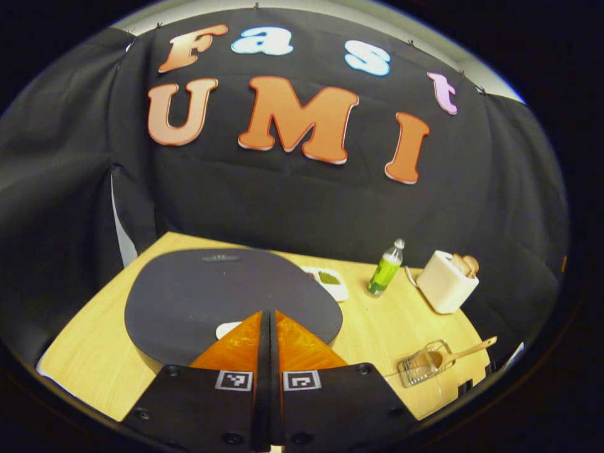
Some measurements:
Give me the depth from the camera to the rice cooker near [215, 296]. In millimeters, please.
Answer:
191 mm.
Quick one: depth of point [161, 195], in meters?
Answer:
0.717 m.
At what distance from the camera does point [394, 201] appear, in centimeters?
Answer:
70.9 cm.
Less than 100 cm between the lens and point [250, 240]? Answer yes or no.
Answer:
Yes.
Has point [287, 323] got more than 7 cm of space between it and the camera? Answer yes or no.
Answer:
Yes.
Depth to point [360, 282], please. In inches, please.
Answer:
25.0 in.
